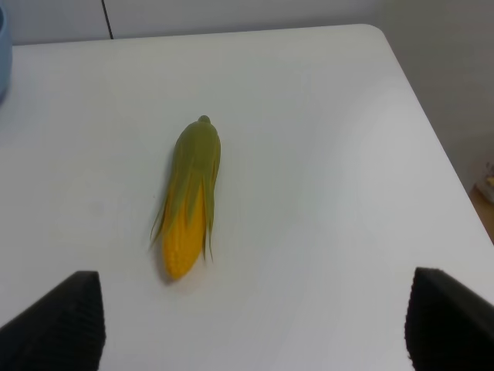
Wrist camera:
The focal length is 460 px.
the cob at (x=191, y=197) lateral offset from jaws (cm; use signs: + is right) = -5
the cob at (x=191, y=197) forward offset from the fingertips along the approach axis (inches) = 12
